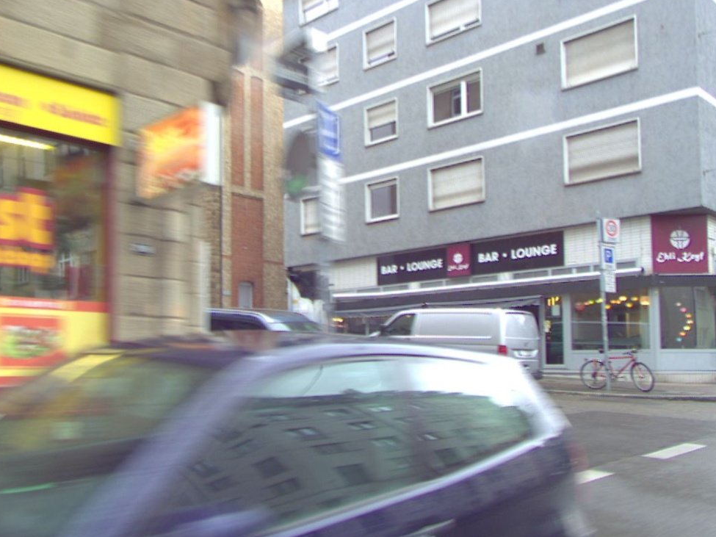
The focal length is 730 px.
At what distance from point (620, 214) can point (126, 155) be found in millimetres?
17192

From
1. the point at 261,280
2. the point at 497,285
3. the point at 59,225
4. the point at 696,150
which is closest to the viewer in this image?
the point at 59,225

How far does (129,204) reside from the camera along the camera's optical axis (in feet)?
22.8

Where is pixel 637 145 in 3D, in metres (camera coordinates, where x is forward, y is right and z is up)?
(21.52, 7.32, 3.12)

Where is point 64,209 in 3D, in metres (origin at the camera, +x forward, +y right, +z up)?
(7.05, -2.97, 0.59)

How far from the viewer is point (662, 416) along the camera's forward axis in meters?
13.4

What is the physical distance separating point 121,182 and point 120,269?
834 mm

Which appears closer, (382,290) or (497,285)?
(497,285)

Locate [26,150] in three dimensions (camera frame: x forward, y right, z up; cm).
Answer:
(964, -459, 160)

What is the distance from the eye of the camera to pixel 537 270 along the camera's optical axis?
23103mm

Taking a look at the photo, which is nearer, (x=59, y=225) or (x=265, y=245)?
(x=59, y=225)

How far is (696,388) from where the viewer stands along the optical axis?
716 inches

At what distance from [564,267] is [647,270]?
93.8 inches

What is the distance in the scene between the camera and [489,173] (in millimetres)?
24093

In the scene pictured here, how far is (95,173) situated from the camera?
7192 mm

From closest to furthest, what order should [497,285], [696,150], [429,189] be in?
[696,150] → [497,285] → [429,189]

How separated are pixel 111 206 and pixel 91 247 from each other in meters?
0.45

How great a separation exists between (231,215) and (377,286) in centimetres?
1009

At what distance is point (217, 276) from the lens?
32.9m

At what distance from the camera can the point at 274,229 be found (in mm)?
36028

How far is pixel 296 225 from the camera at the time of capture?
29.5m

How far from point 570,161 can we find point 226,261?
54.1ft

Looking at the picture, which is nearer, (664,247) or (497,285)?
(664,247)
